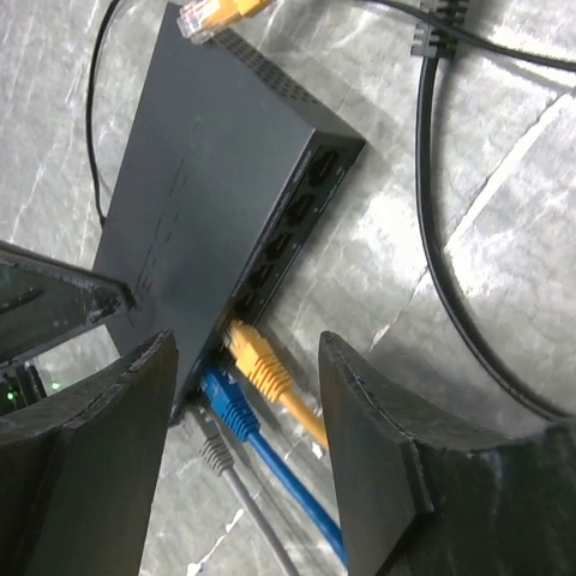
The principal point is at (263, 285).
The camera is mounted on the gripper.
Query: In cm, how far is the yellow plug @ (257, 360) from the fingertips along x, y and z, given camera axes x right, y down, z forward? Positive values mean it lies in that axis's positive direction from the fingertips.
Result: (0.3, 1.0, 2.8)
